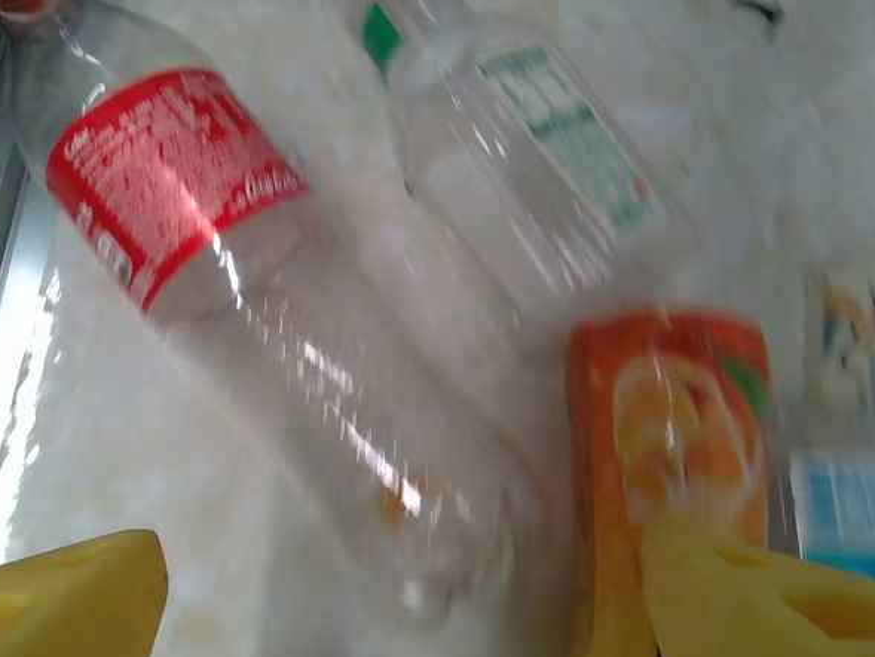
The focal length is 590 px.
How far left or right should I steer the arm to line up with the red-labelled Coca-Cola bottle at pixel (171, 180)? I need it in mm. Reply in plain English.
Taken left-right from the claw, the red-labelled Coca-Cola bottle at pixel (171, 180) is located 58mm left.
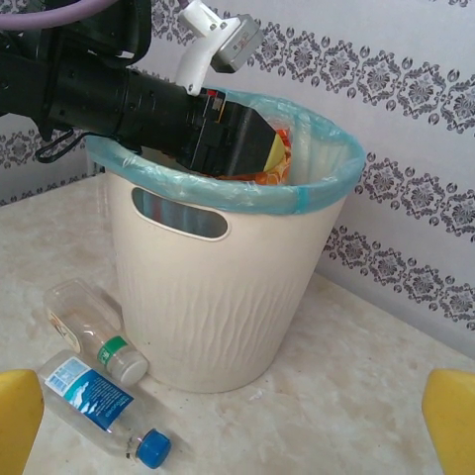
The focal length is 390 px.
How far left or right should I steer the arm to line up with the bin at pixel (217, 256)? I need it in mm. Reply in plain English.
Taken left-right from the claw, the bin at pixel (217, 256) is located 12mm left.
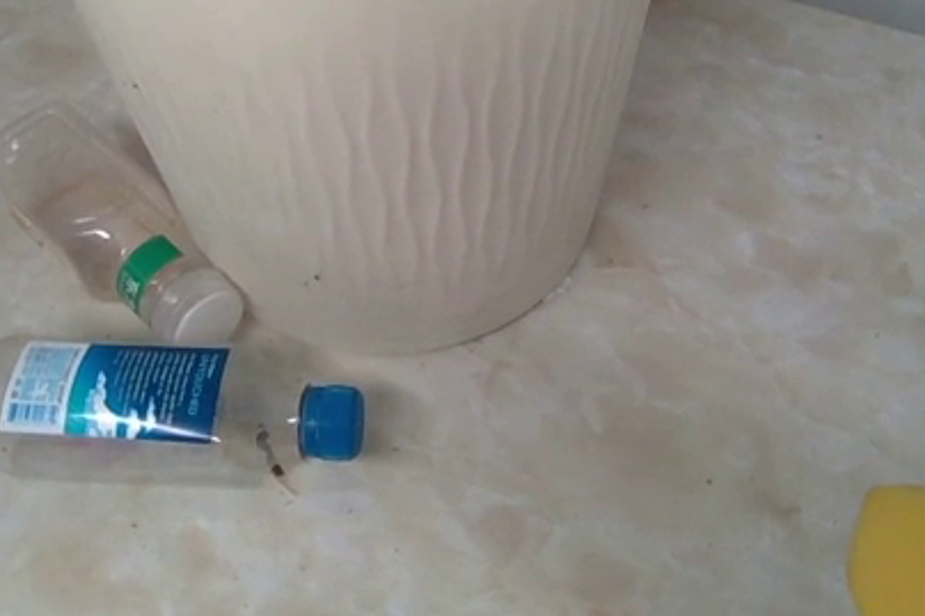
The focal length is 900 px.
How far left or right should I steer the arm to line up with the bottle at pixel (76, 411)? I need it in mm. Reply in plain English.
Taken left-right from the claw, the bottle at pixel (76, 411) is located 132mm left.
